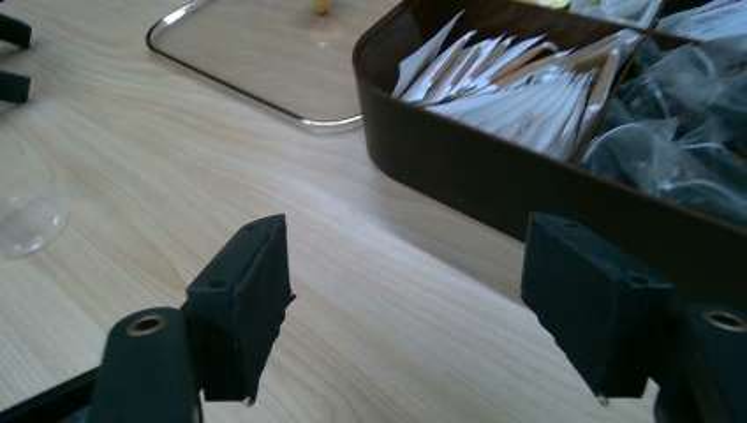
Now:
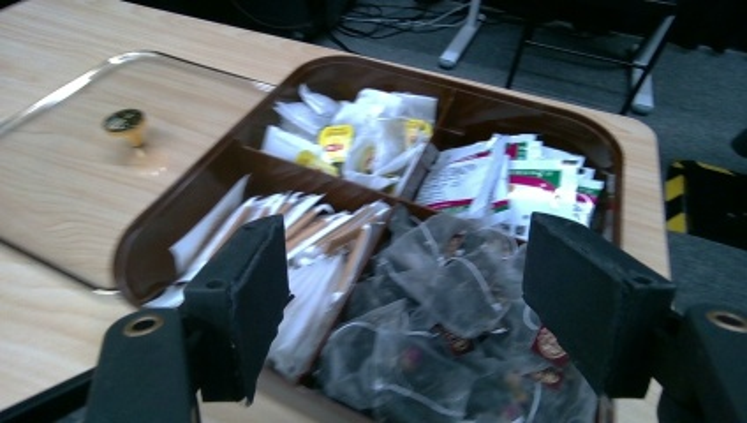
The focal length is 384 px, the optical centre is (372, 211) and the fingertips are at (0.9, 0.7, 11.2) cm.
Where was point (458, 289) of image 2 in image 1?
out of view
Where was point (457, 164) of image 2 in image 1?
[707, 13]
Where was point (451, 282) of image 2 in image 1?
[740, 100]
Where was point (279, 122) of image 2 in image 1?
out of view
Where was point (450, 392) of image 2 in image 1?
out of view
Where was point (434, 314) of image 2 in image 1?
[725, 128]
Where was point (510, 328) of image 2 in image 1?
out of view
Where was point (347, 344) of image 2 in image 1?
[624, 142]
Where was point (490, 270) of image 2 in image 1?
out of view
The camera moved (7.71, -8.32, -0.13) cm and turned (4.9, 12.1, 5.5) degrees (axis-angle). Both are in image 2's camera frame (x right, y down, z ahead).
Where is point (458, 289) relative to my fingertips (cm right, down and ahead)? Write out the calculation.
Match in image 1: out of view, so can't triangulate
Depth ≈ 19.6 cm
Right of the camera = (x - centre x) · depth / focal length = (458 - 372) · 19.6 / 384 = 4.4 cm
Down from the camera = (y - centre y) · depth / focal length = (289 - 211) · 19.6 / 384 = 4.0 cm
Offset = (right, down, depth) - fingertips = (4.4, 4.0, 19.6) - (0.9, 0.7, 11.2) = (3.5, 3.3, 8.4) cm
Would the fingertips close on that exact spot? no
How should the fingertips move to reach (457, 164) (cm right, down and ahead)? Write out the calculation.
Match in image 1: (707, 13)
Lens distortion: small
Without the rotation = (707, 13) rotated by (-4.9, -12.1, -5.5) degrees = (561, 53)
Shift in y = 53 - 164 = -111 px
Pixels from centre = 53 - 211 = -158 px
Depth = (focal length · move down - pixels from centre · move ahead) / shift = (384 · (-8.32) - (-158) · (-0.13)) / (-111) = (-3194.88 - 20.54) / (-111) = -3215.42 / (-111) = 29.0 cm
Right of the camera = (x - centre x) · depth / focal length = (457 - 372) · 29.0 / 384 = 6.4 cm
Down from the camera = (y - centre y) · depth / focal length = (164 - 211) · 29.0 / 384 = -3.5 cm
Offset = (right, down, depth) - fingertips = (6.4, -3.5, 29.0) - (0.9, 0.7, 11.2) = (5.5, -4.2, 17.8) cm
Would the fingertips close on that exact spot? no
